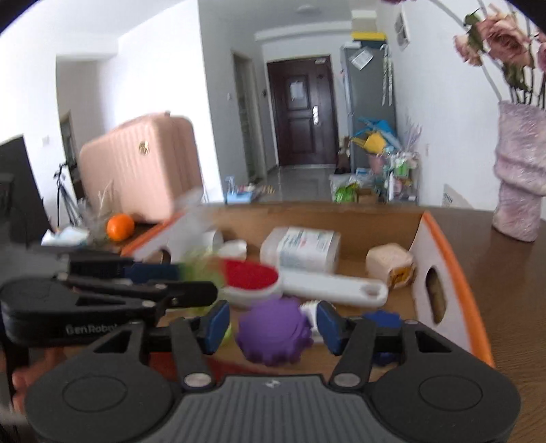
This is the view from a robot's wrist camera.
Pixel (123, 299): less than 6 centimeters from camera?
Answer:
nope
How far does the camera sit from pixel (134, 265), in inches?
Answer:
6.8
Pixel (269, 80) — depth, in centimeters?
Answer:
396.8
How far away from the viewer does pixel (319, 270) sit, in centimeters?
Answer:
26.0
